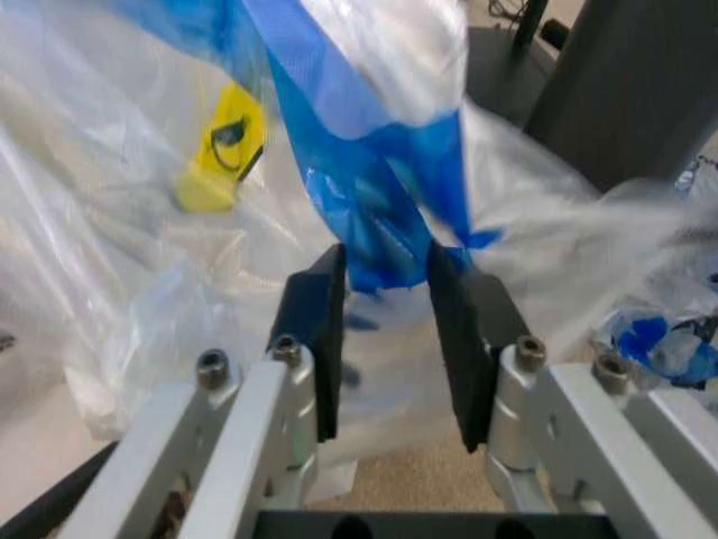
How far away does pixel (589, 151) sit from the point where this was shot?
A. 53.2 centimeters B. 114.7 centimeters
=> A.
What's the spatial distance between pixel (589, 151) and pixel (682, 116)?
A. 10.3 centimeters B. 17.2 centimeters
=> A.
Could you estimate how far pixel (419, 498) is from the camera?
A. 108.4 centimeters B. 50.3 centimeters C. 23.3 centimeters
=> B.
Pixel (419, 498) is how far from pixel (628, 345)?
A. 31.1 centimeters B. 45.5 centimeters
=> B.
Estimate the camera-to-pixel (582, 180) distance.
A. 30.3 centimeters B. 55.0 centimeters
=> B.
